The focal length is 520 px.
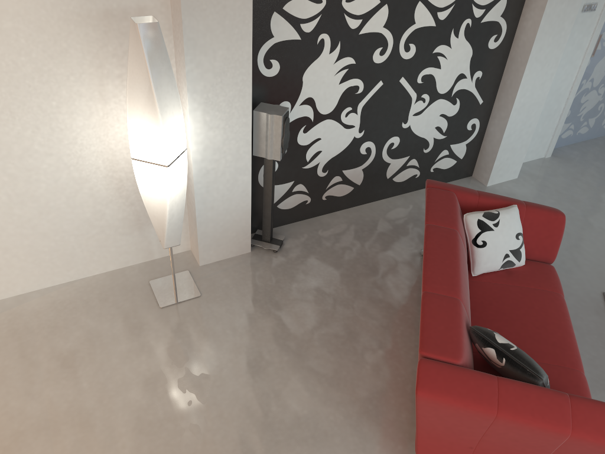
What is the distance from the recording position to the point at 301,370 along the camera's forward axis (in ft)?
10.2

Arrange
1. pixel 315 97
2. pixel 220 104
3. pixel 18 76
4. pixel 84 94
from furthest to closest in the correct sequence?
1. pixel 315 97
2. pixel 220 104
3. pixel 84 94
4. pixel 18 76

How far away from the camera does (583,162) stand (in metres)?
5.43

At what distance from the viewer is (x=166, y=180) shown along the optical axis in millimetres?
2892

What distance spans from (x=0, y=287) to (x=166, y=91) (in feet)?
5.81

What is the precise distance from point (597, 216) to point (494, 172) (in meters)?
0.95

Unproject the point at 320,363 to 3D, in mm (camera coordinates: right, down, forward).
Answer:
(109, 821, 3157)

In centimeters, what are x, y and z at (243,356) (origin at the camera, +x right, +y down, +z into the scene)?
(-36, 78, 316)

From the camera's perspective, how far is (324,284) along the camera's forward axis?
371cm

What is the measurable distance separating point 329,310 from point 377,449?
39.4 inches

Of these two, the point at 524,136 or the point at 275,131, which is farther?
the point at 524,136

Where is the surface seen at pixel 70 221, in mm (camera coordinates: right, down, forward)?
(-1470, -32, 3320)

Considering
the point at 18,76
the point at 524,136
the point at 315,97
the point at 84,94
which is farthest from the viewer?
the point at 524,136

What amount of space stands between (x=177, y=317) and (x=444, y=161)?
9.01 feet

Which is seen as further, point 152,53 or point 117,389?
point 117,389

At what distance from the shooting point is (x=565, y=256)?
4148 mm

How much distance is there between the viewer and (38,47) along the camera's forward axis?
268 centimetres

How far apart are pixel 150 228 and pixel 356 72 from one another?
5.96 feet

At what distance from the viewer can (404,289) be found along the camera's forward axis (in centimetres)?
372

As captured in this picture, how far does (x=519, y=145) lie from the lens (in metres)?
4.79

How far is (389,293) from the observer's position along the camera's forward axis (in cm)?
368

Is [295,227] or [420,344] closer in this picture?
[420,344]

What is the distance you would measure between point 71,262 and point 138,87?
146 cm
